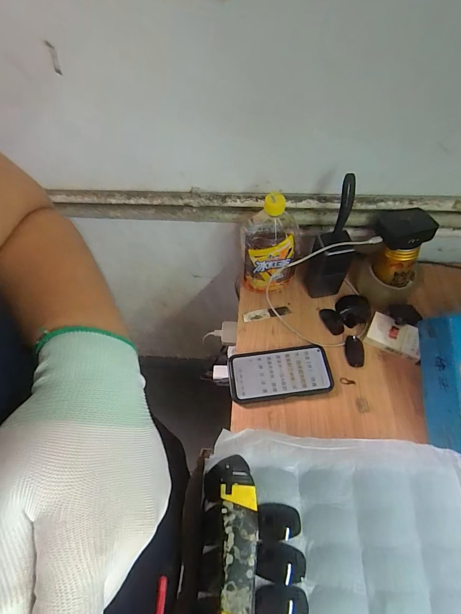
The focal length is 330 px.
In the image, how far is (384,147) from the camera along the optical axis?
48.2 cm

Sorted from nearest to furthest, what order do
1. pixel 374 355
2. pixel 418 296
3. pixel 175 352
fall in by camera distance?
pixel 374 355, pixel 418 296, pixel 175 352

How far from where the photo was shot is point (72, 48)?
1.245 feet

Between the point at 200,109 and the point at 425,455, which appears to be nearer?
the point at 425,455

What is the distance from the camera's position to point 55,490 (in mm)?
133

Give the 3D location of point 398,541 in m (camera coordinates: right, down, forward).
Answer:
(0.169, 0.236, 0.328)

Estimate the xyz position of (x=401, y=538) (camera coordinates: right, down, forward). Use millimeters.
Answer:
(172, 233, 329)

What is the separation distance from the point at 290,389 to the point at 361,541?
220 mm

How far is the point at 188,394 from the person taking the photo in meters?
1.297

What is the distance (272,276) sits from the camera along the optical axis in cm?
57.0

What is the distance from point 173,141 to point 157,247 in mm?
247

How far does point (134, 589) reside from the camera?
1.361 ft

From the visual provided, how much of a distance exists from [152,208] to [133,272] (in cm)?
27.8

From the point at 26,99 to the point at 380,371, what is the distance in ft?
2.184

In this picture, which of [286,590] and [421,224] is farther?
[421,224]

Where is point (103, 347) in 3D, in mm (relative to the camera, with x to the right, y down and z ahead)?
(-74, 24, 190)

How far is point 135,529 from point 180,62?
1.411 ft

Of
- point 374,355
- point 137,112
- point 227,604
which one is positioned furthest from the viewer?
point 374,355

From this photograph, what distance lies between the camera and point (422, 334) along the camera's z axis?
0.490 m

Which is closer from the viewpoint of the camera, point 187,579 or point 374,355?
point 187,579

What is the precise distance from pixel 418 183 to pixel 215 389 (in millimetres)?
987

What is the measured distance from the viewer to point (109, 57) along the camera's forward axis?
0.382m

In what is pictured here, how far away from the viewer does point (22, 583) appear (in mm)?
128
